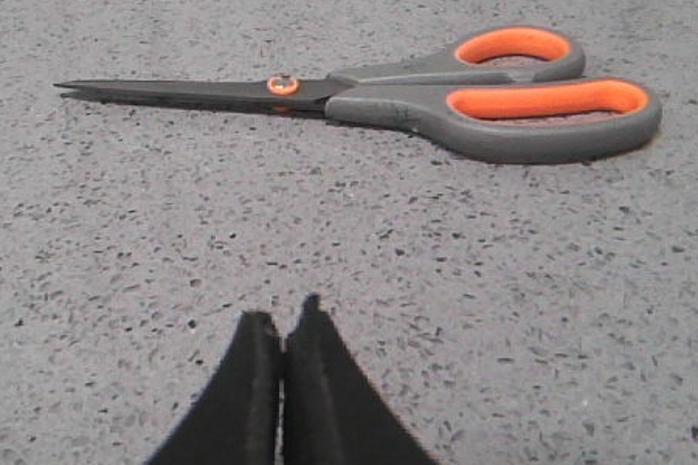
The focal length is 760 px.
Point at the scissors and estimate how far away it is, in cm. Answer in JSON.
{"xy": [492, 109], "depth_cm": 24.3}
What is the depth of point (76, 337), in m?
0.178
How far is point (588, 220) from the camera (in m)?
0.210
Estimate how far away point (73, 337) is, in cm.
17.8
